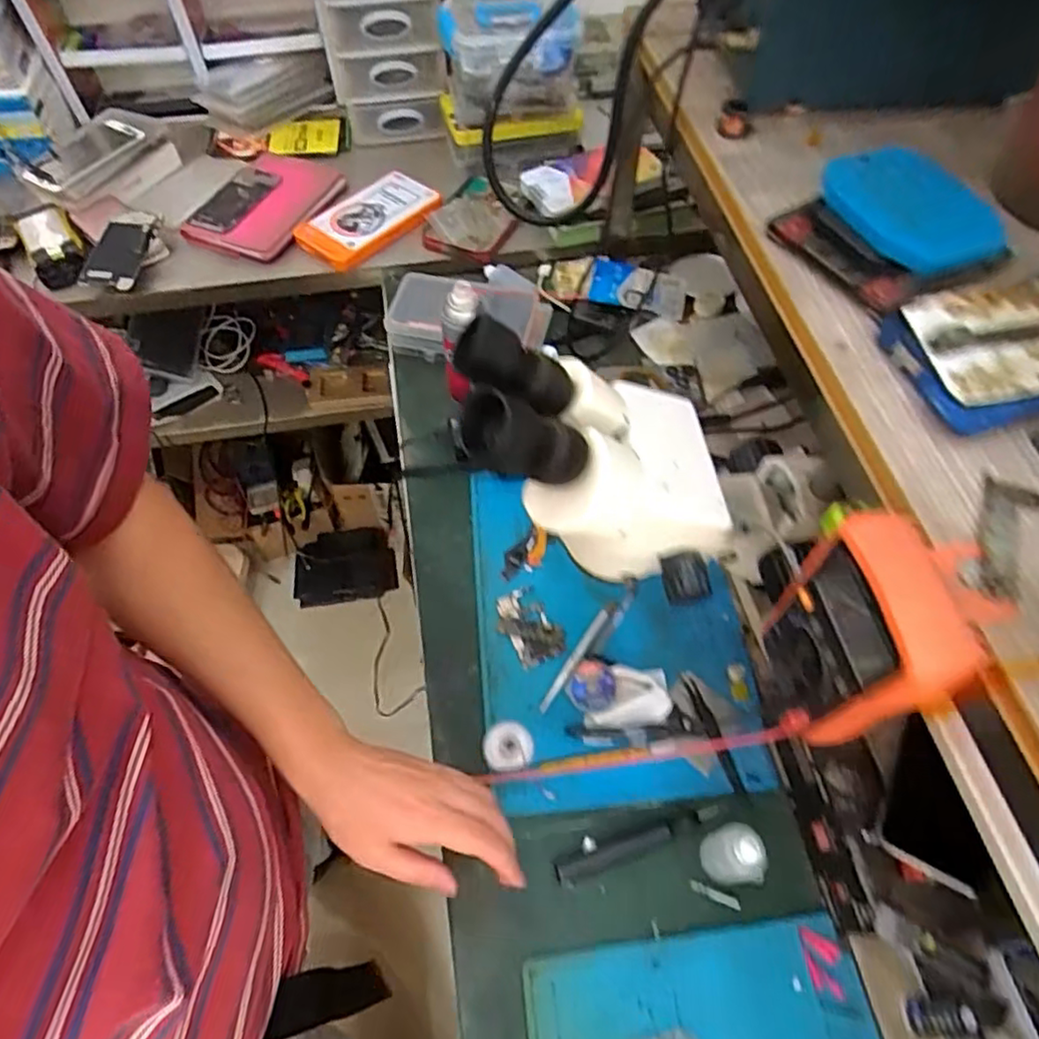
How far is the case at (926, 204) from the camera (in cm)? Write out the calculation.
Edges: (842, 155), (976, 265)
True size ≈ 11.7 cm
Size in pixels = sqrt((976 - 842)^2 + (265 - 155)^2) = 173 px
Focal length ≈ 650 px
Distance from the camera = focal length * true size / size in pixels = 650 * 11.7 / 173 = 44.0 cm
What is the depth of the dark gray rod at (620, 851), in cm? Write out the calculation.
Edges: (555, 875), (671, 829)
True size ≈ 10.1 cm
Size in pixels = sqrt((671 - 555)^2 + (875 - 829)^2) = 125 px
Distance from the camera = focal length * true size / size in pixels = 650 * 10.1 / 125 = 52.5 cm
